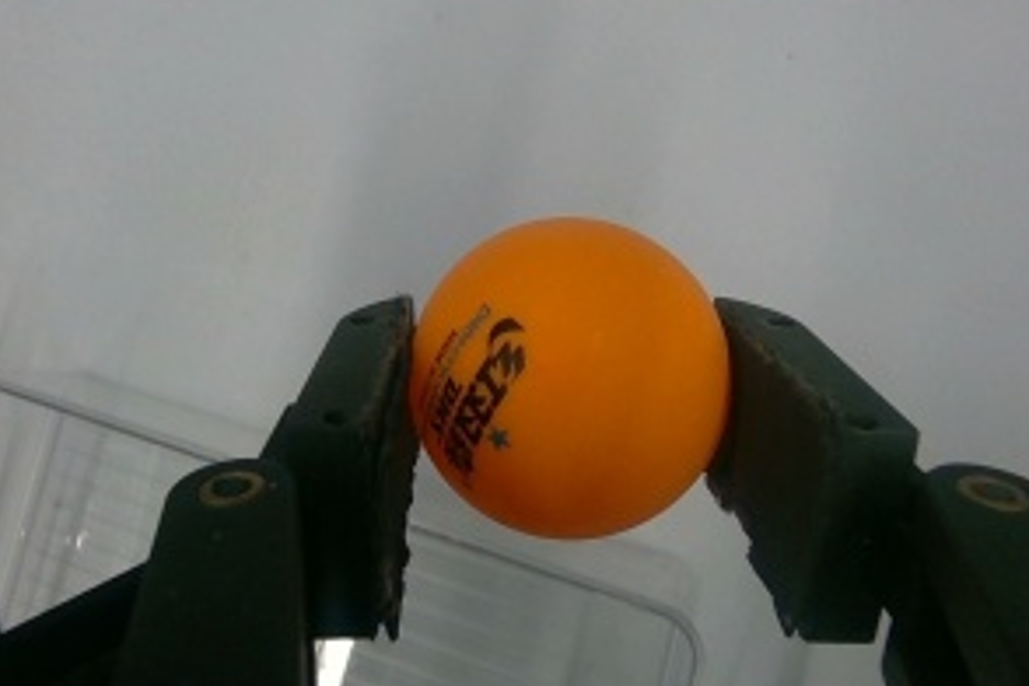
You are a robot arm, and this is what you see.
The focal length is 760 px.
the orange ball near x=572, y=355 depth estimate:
3 inches
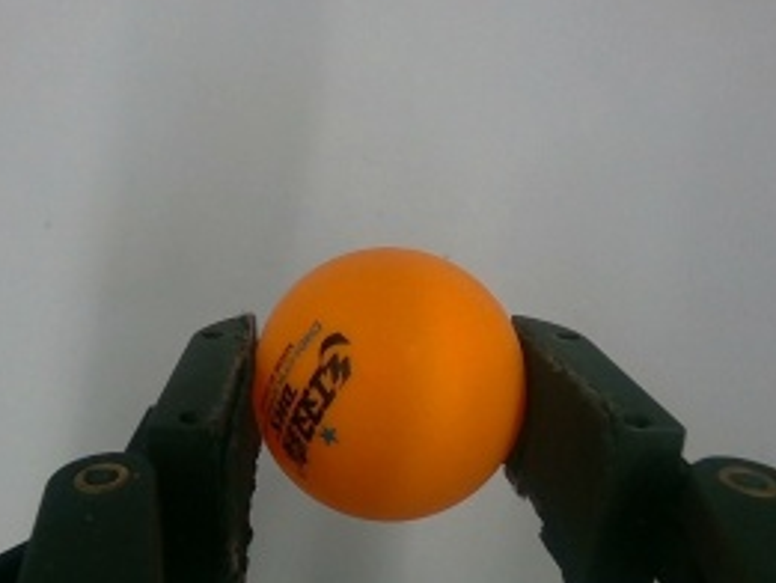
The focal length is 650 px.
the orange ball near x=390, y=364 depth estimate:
3 inches
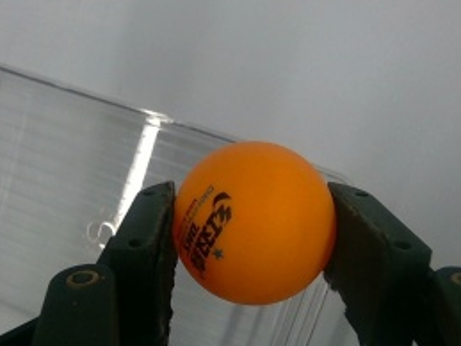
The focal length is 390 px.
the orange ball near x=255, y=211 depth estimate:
3 inches
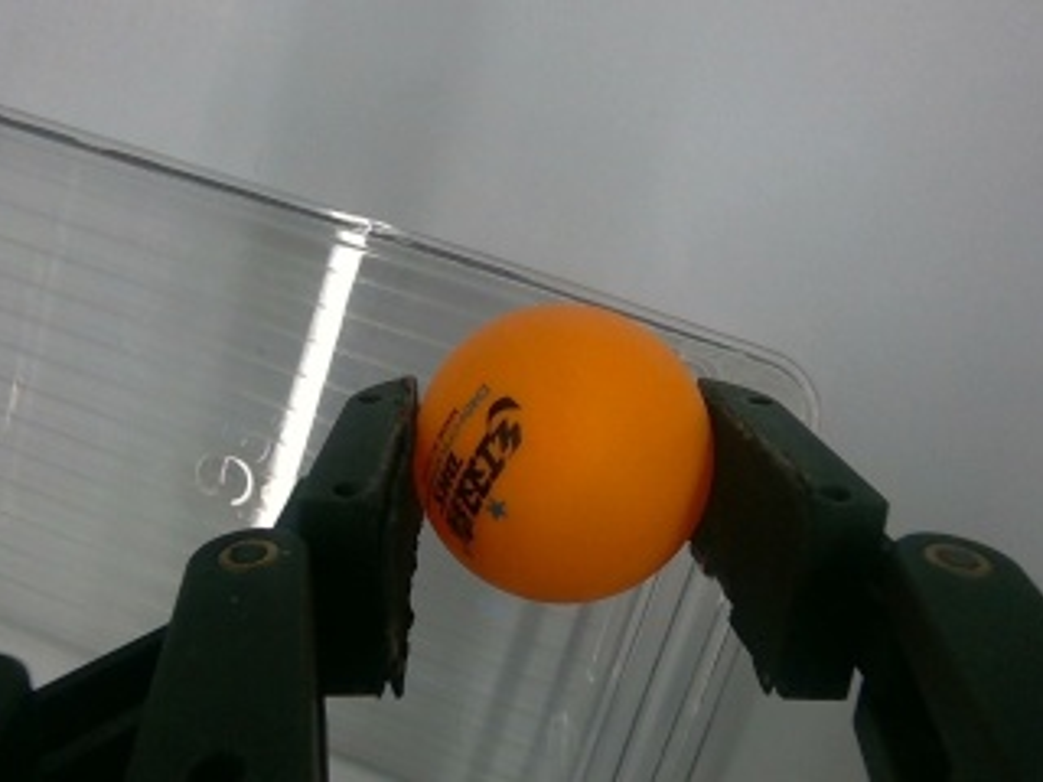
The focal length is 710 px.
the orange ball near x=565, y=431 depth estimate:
3 inches
